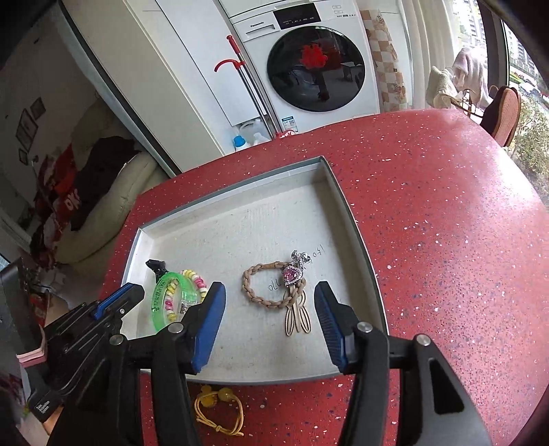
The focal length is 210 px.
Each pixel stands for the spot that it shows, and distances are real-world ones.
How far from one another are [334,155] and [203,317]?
0.864 ft

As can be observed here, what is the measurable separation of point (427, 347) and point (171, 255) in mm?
295

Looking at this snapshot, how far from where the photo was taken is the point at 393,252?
17.0 cm

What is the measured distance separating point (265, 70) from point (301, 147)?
839 millimetres

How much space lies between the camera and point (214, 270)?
0.23 m

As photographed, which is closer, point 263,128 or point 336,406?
point 336,406

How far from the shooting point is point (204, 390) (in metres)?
0.15

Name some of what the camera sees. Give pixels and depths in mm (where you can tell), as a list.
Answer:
- yellow hair tie (219,412)
- braided bracelet (272,288)
- tray (357,240): 161 mm
- beaded bracelet (197,285)

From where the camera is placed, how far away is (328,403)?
0.12 meters

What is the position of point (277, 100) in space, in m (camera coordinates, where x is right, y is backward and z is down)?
(0.047, -0.948, -0.705)

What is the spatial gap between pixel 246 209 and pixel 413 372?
0.24m

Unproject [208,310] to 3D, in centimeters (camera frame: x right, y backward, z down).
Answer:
(-2.8, -9.2, 3.6)

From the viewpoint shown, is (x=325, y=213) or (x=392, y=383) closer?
(x=392, y=383)

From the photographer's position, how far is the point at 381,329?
11.6 centimetres

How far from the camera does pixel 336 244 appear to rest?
193 millimetres

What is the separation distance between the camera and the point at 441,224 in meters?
0.16

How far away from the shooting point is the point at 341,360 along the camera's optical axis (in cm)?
6.6

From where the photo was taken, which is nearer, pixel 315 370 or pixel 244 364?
pixel 315 370
